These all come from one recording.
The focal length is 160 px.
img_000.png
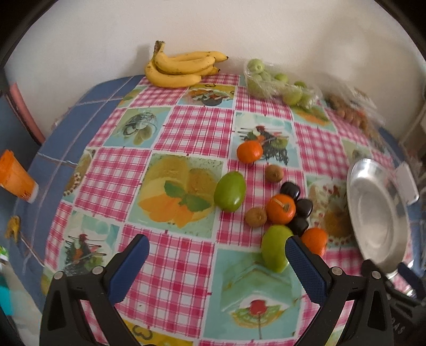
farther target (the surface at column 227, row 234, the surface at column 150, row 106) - the surface at column 150, row 106
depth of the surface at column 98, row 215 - 194 mm
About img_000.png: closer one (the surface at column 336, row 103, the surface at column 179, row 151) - the surface at column 179, row 151
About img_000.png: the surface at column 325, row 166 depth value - 244 mm
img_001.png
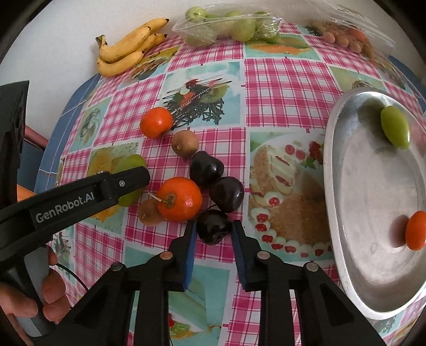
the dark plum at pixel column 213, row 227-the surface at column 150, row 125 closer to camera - the dark plum at pixel column 213, row 227
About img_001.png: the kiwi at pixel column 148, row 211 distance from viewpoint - 129 mm
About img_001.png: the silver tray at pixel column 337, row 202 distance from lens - 103 mm
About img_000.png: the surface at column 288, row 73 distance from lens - 339 mm
